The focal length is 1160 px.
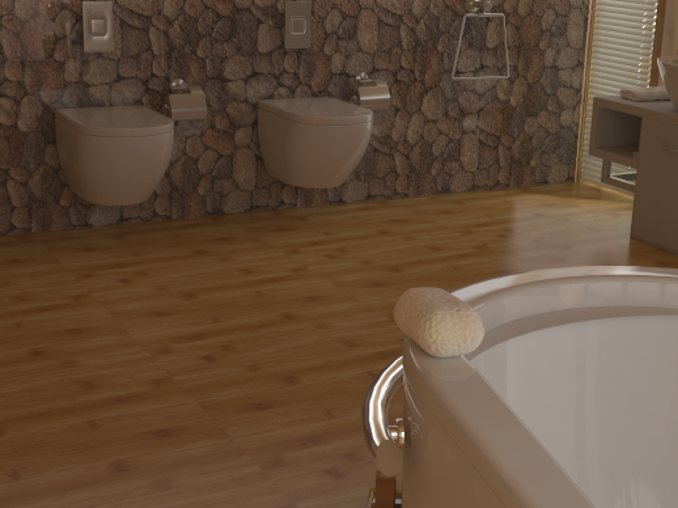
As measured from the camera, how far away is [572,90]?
5.89 m

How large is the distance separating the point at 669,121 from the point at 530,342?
2965mm

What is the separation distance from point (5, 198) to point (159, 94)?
0.75 metres

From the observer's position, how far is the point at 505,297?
1.99 metres

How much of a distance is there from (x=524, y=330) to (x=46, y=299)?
2446 mm

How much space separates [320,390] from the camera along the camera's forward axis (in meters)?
3.31

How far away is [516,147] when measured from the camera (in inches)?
229

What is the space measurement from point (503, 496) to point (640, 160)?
12.1 ft

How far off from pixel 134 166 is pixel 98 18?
687 millimetres

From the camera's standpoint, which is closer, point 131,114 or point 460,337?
point 460,337

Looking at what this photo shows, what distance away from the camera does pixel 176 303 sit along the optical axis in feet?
13.2

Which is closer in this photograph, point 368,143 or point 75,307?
point 75,307

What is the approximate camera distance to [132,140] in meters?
4.36

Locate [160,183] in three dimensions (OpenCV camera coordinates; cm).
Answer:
(-76, -30, 500)

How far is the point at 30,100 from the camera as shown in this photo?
4657mm

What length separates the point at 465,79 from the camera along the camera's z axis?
214 inches

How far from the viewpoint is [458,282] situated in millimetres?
4338

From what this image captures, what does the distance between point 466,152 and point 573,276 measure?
364 cm

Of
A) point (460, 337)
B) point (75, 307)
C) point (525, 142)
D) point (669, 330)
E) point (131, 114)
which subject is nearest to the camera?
point (460, 337)

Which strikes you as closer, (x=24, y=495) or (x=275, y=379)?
(x=24, y=495)

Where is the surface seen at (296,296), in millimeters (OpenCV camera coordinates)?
(-149, 151, 4124)

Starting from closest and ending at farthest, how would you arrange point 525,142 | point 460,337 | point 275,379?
1. point 460,337
2. point 275,379
3. point 525,142

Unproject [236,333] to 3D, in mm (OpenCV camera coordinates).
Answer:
(-329, 254, 3750)
